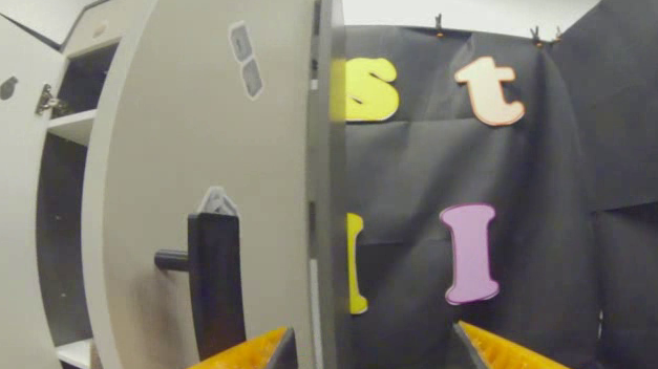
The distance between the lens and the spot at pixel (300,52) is 33.8 cm.
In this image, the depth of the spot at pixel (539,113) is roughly 84.8 cm.
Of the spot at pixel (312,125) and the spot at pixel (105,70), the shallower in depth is the spot at pixel (312,125).
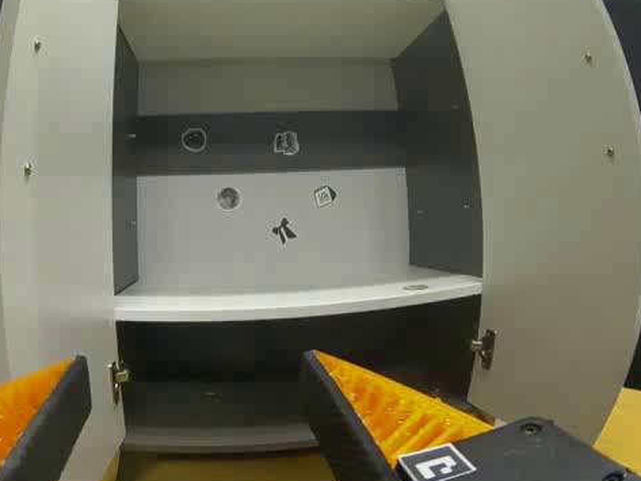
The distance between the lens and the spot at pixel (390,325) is 78.3 cm.
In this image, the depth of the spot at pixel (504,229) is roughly 49.8 cm.
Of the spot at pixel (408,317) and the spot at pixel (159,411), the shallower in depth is the spot at pixel (159,411).
